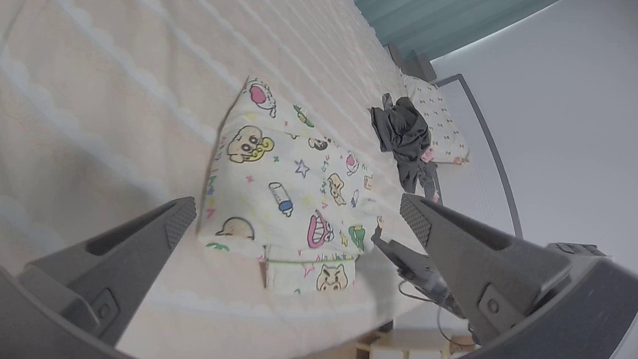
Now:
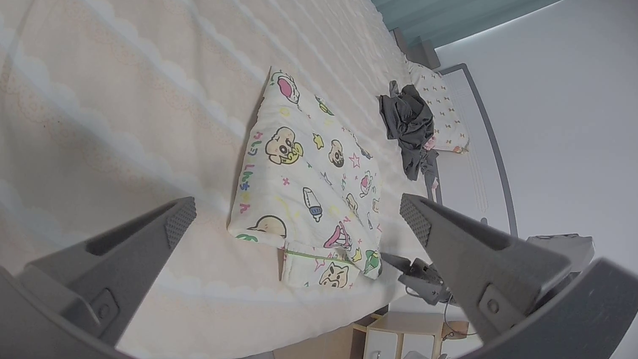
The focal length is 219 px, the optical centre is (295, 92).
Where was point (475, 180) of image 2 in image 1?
[477, 190]
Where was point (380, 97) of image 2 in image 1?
[372, 110]
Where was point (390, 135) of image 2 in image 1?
[384, 148]
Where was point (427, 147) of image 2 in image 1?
[425, 159]
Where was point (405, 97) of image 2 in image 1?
[399, 108]
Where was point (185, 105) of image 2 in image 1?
[155, 111]
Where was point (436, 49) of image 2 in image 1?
[431, 61]
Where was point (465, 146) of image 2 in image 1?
[465, 157]
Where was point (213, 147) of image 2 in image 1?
[182, 153]
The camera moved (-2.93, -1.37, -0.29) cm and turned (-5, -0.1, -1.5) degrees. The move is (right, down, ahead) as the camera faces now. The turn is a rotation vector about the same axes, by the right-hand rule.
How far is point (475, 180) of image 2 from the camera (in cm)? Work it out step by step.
Match in image 1: (477, 190)
Lens distortion: too large to triangulate
Depth ≈ 106.1 cm
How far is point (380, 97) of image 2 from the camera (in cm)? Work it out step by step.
Match in image 1: (372, 110)
Lens distortion: small
Without the rotation = (372, 110) rotated by (5, 0.1, 1.5) degrees = (372, 93)
Parallax in x = 372 - 380 = -8 px, too small to triangulate
Depth ≈ 63.6 cm
